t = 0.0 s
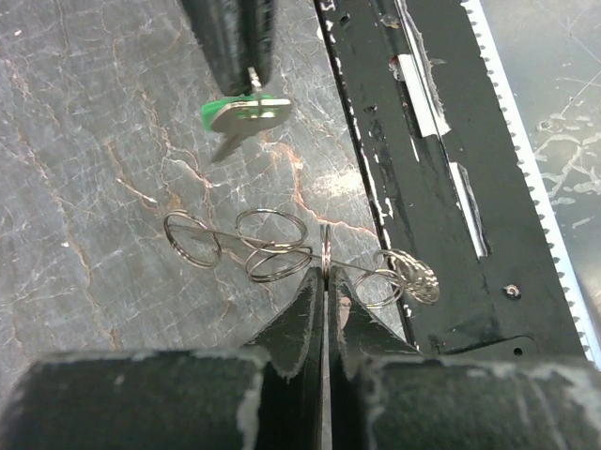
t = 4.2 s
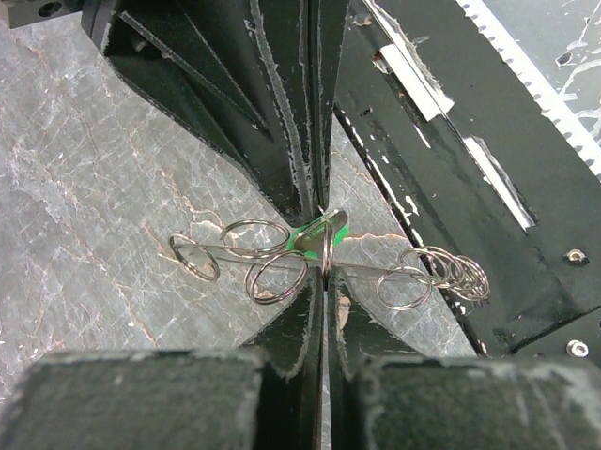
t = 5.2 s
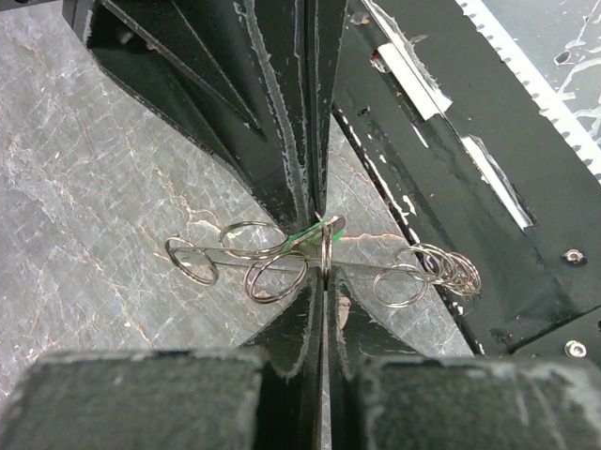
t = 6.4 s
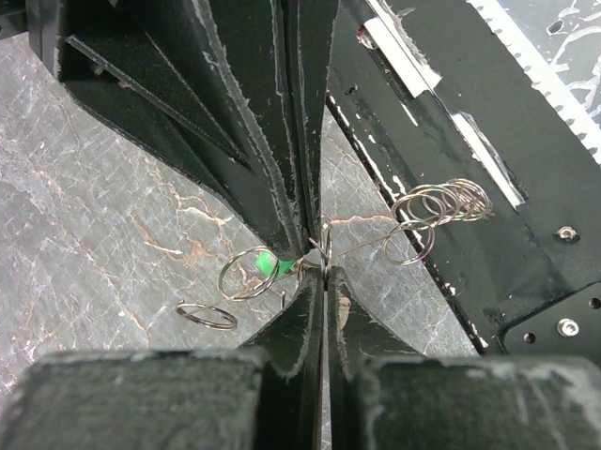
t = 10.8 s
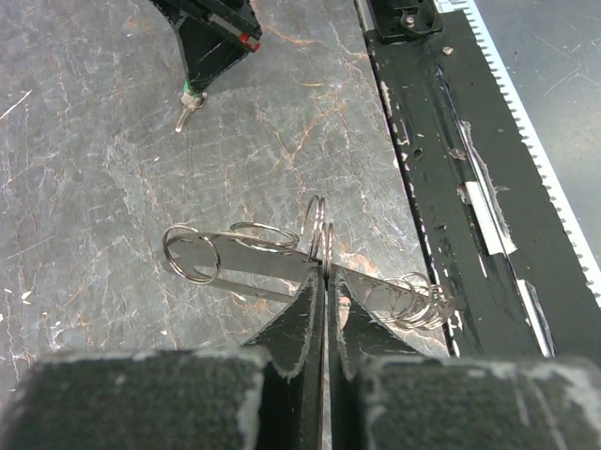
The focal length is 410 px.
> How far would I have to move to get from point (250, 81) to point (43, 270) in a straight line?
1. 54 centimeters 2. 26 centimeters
2. 26 centimeters
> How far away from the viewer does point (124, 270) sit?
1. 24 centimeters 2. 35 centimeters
2. 35 centimeters
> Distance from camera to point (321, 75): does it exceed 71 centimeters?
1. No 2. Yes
1. No
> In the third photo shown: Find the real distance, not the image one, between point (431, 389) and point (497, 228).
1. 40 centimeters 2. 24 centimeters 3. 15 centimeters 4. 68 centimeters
2. 24 centimeters
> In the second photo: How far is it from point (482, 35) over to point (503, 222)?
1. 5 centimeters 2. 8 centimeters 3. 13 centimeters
3. 13 centimeters
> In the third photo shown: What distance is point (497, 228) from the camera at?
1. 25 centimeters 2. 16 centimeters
1. 25 centimeters
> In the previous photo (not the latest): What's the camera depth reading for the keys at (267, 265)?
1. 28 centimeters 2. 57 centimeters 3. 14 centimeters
1. 28 centimeters
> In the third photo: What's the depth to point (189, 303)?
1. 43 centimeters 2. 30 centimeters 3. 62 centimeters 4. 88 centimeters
2. 30 centimeters
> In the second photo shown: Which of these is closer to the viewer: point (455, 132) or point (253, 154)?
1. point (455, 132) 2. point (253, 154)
2. point (253, 154)
